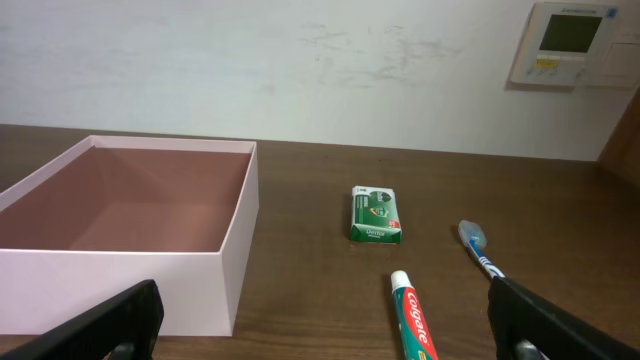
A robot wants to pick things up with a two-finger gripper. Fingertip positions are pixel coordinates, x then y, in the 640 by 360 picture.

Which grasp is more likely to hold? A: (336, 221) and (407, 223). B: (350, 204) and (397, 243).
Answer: A

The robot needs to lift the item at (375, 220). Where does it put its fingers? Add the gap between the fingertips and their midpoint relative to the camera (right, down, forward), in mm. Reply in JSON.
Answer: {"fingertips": [[342, 216], [402, 222]], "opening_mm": 75, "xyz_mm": [69, 51, 407]}

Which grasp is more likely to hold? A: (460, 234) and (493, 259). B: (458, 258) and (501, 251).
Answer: B

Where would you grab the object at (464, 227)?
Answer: [[456, 246], [494, 246]]

